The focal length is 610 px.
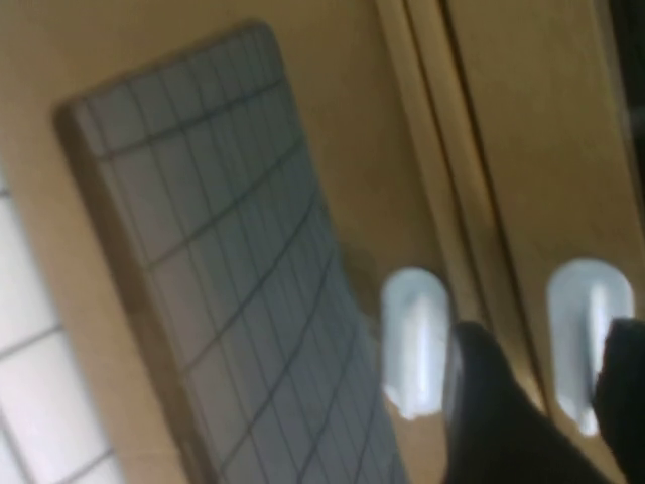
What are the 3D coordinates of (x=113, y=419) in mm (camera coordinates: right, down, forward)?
(-69, 59, 211)

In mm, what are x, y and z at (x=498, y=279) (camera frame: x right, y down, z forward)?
(42, 7, 140)

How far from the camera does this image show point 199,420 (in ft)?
0.65

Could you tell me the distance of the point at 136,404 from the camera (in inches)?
8.03

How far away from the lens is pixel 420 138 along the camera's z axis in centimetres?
13.8

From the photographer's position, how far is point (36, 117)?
0.603 feet

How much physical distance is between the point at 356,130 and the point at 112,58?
73mm

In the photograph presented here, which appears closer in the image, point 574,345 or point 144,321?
point 574,345

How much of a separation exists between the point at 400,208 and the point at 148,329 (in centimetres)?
9.5

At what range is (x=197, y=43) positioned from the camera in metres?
0.16

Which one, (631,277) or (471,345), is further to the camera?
(631,277)

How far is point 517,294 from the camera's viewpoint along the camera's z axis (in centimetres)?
13.9

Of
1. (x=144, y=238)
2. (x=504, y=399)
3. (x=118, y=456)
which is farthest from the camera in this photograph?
(x=118, y=456)

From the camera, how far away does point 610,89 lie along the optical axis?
0.390 ft

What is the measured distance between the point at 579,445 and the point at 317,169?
0.10 meters

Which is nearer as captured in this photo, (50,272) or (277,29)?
(277,29)

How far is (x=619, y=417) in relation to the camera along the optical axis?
11.0 centimetres

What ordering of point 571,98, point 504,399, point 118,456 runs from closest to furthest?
point 504,399, point 571,98, point 118,456

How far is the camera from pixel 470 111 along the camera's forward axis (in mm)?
131

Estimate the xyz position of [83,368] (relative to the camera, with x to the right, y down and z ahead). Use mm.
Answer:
(-79, 41, 210)

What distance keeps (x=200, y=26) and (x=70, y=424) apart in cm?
14.1

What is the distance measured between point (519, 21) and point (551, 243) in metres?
0.05
